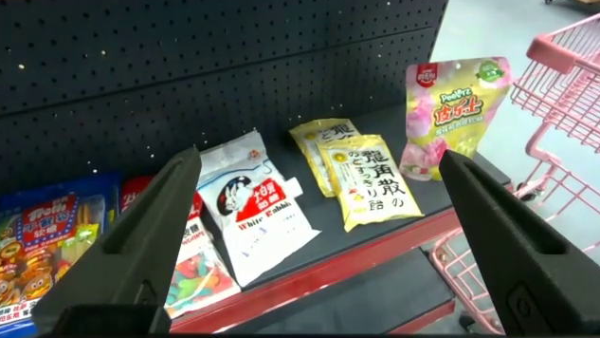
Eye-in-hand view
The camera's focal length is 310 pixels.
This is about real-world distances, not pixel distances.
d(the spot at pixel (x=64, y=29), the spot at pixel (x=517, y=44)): 279.5 cm
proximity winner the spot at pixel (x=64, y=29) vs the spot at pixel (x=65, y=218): The spot at pixel (x=64, y=29)
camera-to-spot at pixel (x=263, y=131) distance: 62.0 cm
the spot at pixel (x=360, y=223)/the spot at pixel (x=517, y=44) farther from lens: The spot at pixel (x=517, y=44)
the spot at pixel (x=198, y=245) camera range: 42.9 cm
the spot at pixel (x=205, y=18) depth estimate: 45.3 cm
